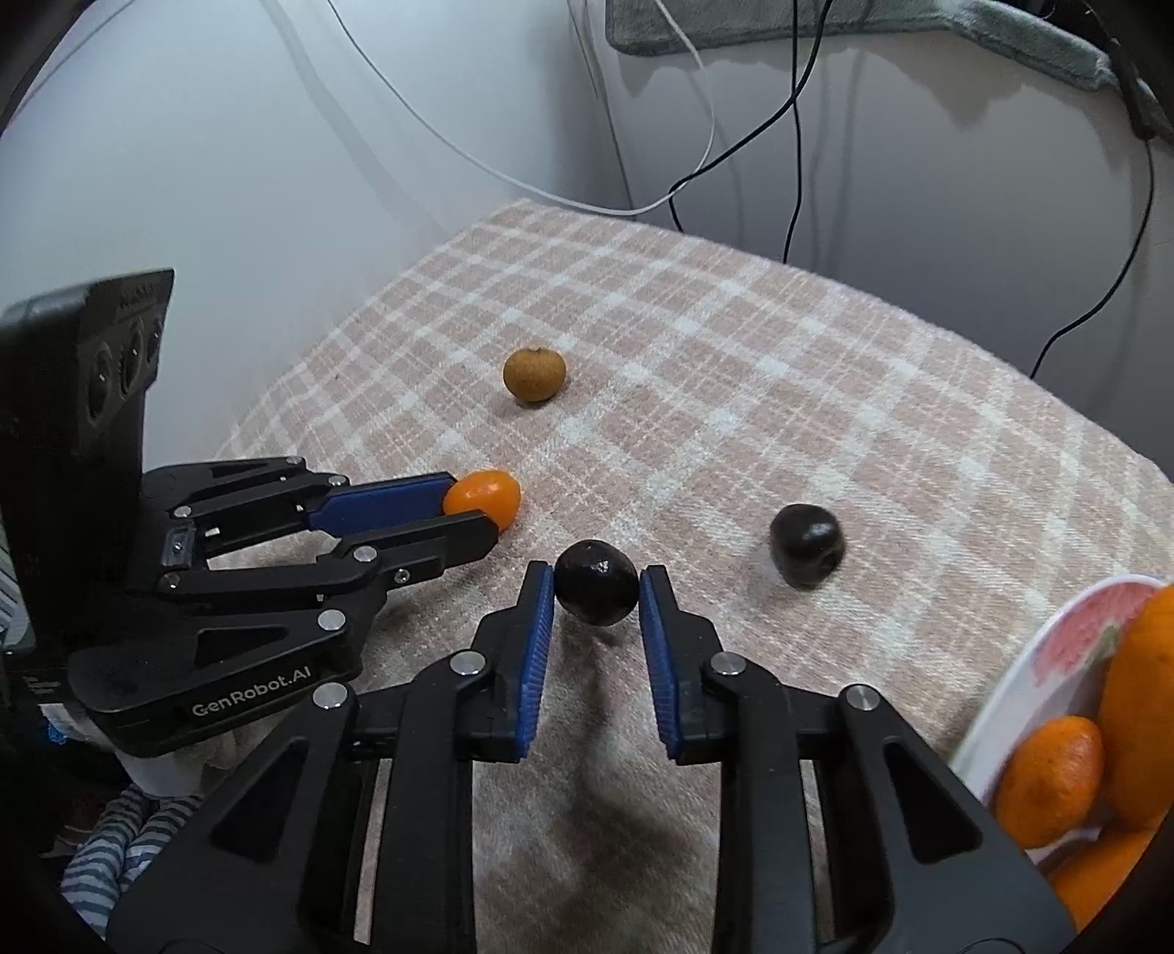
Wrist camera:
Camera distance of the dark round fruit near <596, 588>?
115 mm.
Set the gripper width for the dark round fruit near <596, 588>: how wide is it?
24 mm.
